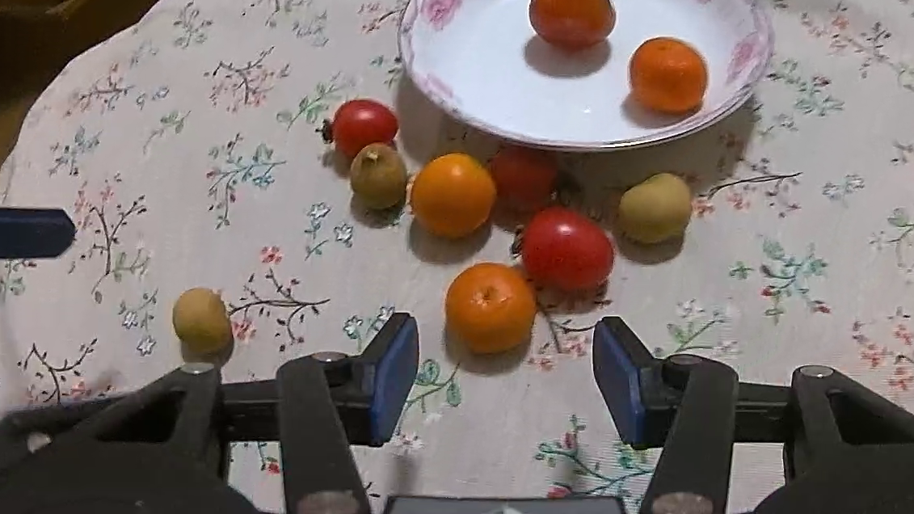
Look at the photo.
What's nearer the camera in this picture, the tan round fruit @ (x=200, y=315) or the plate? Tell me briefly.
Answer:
Pretty sure it's the tan round fruit.
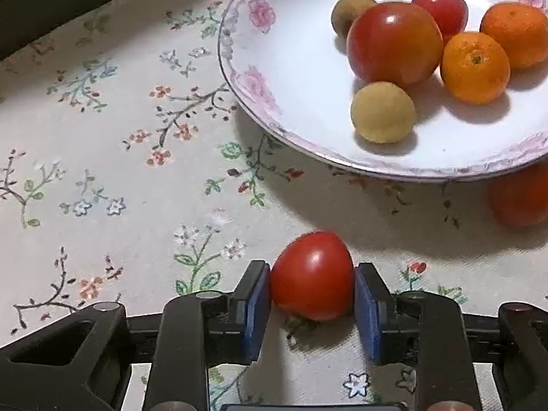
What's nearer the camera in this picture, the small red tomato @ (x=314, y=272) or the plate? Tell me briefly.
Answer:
Pretty sure it's the small red tomato.
